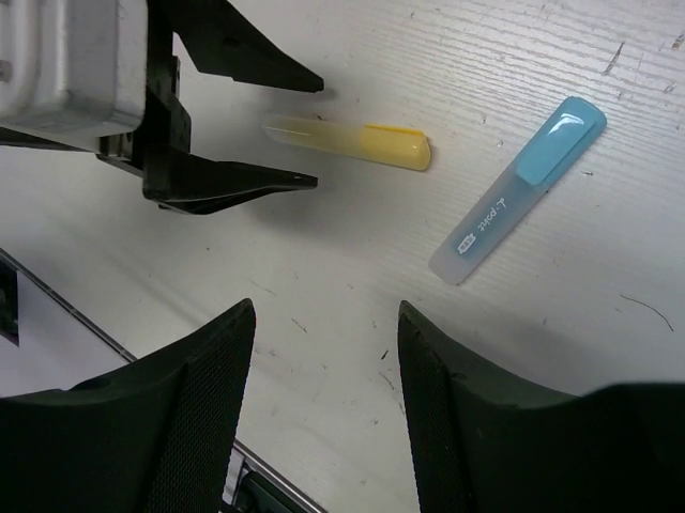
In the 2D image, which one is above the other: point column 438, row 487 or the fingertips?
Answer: The fingertips appear above point column 438, row 487 in the 2D image.
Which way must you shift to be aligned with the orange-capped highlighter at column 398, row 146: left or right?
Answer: The answer is right.
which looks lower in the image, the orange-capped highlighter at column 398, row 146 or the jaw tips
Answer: In the image, the jaw tips appear lower than the orange-capped highlighter at column 398, row 146.
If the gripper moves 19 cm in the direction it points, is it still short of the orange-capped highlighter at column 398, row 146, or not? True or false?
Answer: False.
